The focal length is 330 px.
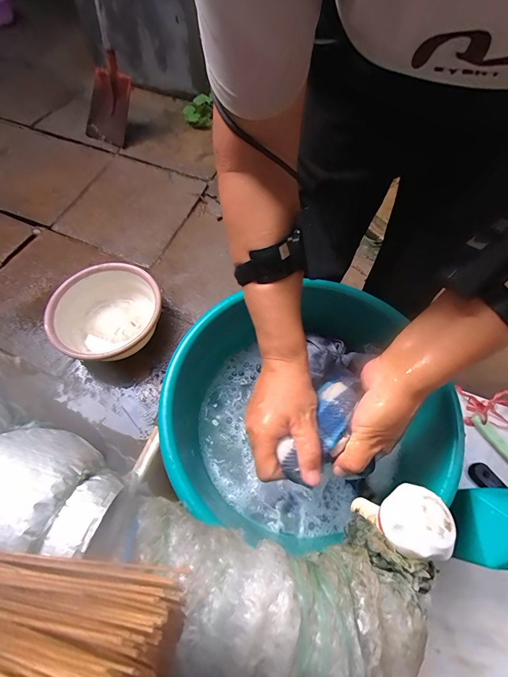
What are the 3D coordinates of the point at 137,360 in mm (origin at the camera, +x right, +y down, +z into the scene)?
(-385, 73, 1080)

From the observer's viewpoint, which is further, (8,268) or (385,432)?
(8,268)

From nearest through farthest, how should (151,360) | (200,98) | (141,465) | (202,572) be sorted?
(202,572)
(141,465)
(151,360)
(200,98)

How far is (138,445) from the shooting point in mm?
943

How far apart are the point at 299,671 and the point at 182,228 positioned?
1.43m

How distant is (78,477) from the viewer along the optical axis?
19.6 cm

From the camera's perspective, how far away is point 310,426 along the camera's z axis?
1.057 ft

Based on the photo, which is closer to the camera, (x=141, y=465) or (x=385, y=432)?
(x=385, y=432)

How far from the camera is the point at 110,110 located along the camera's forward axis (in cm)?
160.7

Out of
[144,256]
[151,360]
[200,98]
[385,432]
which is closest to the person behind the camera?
[385,432]

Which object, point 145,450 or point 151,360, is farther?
point 151,360

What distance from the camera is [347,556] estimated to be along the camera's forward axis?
0.731 ft

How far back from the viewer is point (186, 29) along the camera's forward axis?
1.67 metres

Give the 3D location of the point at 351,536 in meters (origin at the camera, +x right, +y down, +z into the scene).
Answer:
(0.072, 0.146, 0.241)

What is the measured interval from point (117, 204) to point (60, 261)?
1.290 feet

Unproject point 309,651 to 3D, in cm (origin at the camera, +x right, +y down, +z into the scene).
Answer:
(3.0, 16.9, 17.6)

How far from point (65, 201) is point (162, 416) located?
1504mm

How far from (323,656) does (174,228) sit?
1.44 metres

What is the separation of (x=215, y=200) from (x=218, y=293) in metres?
0.57

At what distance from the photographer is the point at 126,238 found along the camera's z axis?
1.39 meters

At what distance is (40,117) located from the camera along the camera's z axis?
169.9 centimetres

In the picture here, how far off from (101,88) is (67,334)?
1.35 meters

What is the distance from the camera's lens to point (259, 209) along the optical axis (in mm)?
320
